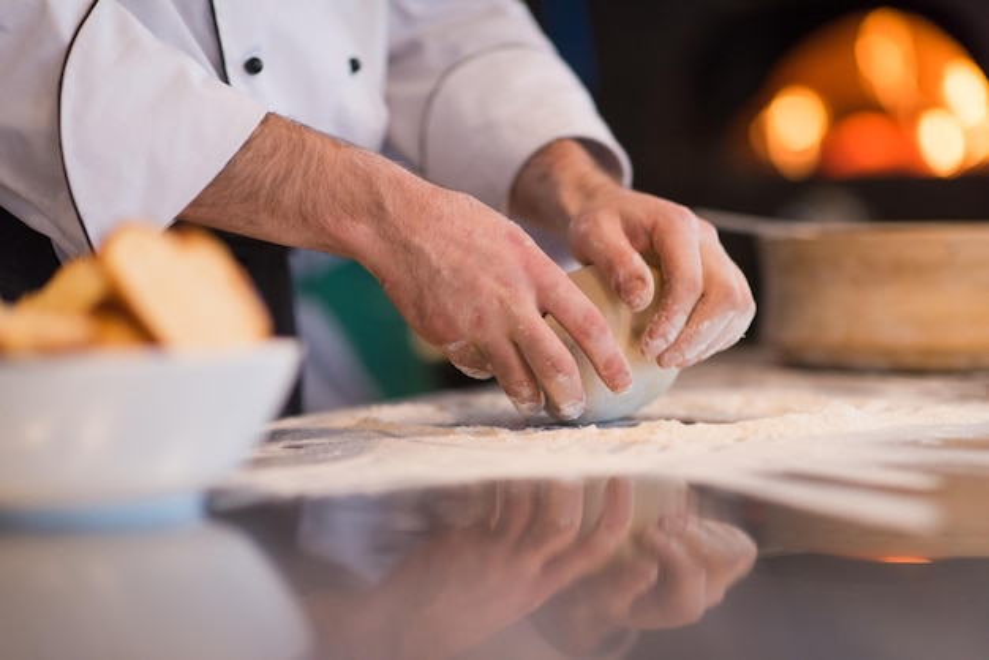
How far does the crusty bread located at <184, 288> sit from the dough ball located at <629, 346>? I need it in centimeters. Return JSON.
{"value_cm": 55}
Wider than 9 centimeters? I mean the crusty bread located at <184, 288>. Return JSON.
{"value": false}
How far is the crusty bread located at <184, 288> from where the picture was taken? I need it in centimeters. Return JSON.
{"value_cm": 99}
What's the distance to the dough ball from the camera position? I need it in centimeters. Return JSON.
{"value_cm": 148}
